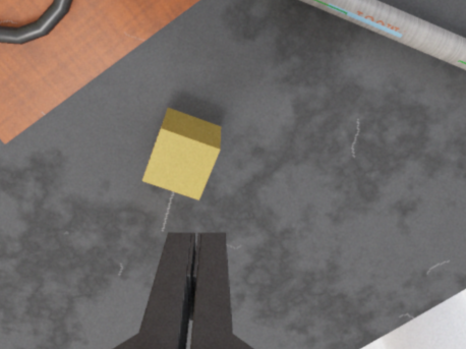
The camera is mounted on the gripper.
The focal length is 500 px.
The block within 0.1 m of the fingers' ends? True or false?
true

How much farther forward along the tool axis is the pen than the fingertips, in metres? Number only.
0.071

how far should the hand go to the side and up or down to be in front of the pen
[metres] Number only. Count right and up as positive.
[+0.060, +0.048]

